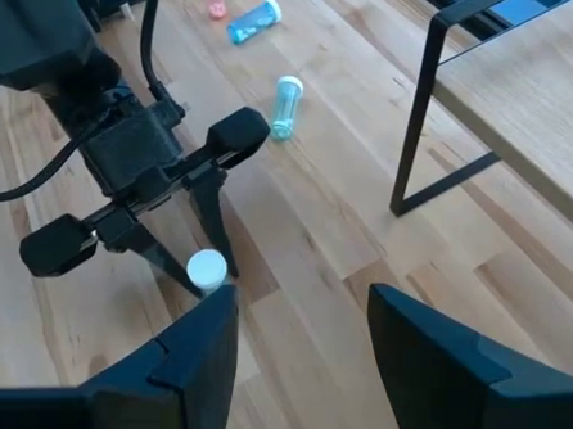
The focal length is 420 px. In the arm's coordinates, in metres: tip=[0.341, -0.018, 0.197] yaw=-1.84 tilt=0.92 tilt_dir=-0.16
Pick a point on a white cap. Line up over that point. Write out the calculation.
White cap: at (206, 267)
Spot straight below the gripper: (331, 412)
Offset right in the picture: about -0.076 m
Offset up in the picture: about 0.083 m
Picture right, in the arm's axes = (cos(yaw), sin(yaw)) = (cos(-1.84), sin(-1.84)) = (-0.266, -0.964)
Picture up, in the arm's axes = (-sin(yaw), cos(yaw)) = (0.964, -0.266)
Move = offset right * picture right + offset up * picture up = -0.076 * (-0.266, -0.964) + 0.083 * (0.964, -0.266) = (0.100, 0.051) m
Goal = tip + move = (0.341, -0.018) + (0.100, 0.051) = (0.441, 0.033) m
Length of the move = sqrt(0.100^2 + 0.051^2) = 0.112 m
Lined up to begin with (within 0.02 m)? 0.112 >= 0.02, so no
